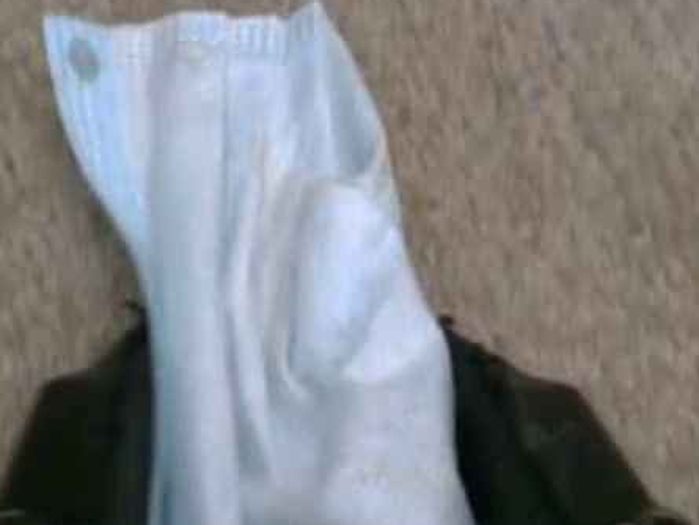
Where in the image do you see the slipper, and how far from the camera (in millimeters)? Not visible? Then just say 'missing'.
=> missing
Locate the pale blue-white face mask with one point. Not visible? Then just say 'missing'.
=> (286, 412)
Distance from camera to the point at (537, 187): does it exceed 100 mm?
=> Yes.
